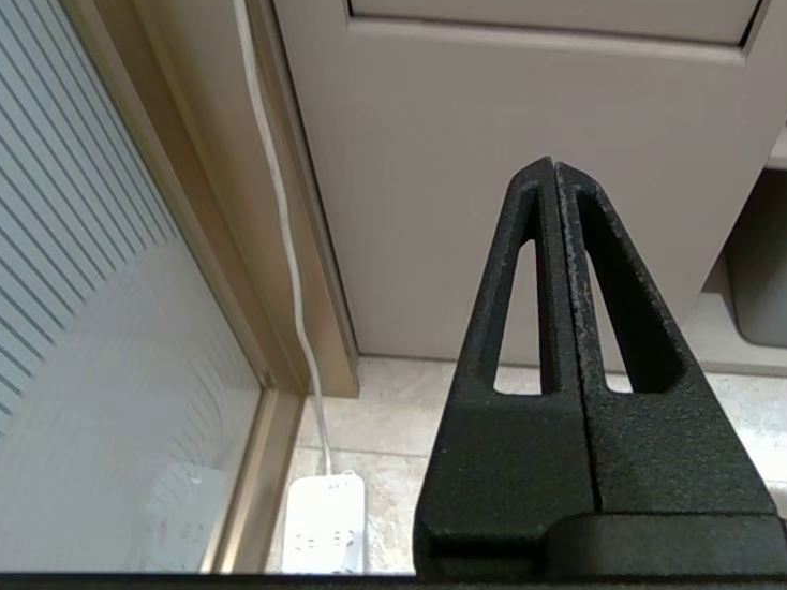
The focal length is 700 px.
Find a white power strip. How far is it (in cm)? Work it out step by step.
Pixel: (324, 516)
Opposite edges: (284, 522), (365, 522)
Size in pixels = 365 - 284 = 81 px
Physical size ~ 9.6 cm
Depth = focal length * physical size / size in pixels = 700 * 9.6 / 81 = 83.0 cm
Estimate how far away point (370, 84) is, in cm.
58.7
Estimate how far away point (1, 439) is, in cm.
40.0
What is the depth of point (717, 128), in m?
0.595
